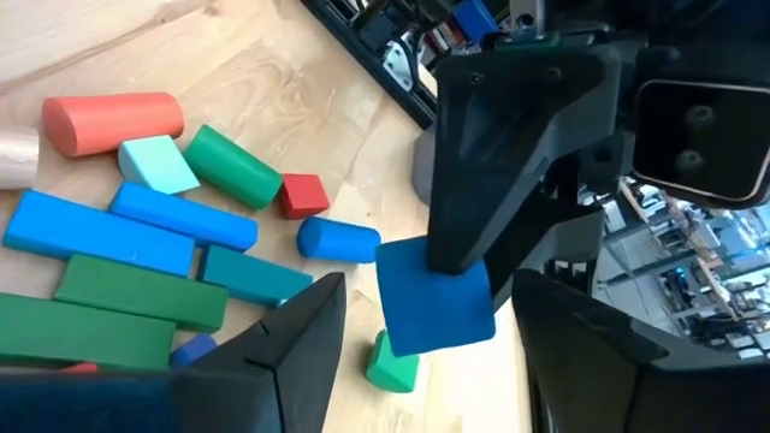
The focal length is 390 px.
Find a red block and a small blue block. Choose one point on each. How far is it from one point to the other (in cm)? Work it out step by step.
Red block: pixel (303, 197), depth: about 28.8 cm
Small blue block: pixel (181, 215), depth: about 21.5 cm
Difference in the image plane: about 5.4 cm
Depth difference = 28.8 - 21.5 = 7.3 cm
Total distance = sqrt(difference in the image plane^2 + depth difference^2) = sqrt(5.4^2 + 7.3^2) = 9.1 cm
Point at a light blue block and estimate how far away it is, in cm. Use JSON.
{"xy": [150, 161], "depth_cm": 21.8}
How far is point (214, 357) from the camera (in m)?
0.06
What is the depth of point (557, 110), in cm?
11.8
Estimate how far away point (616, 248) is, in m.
3.57
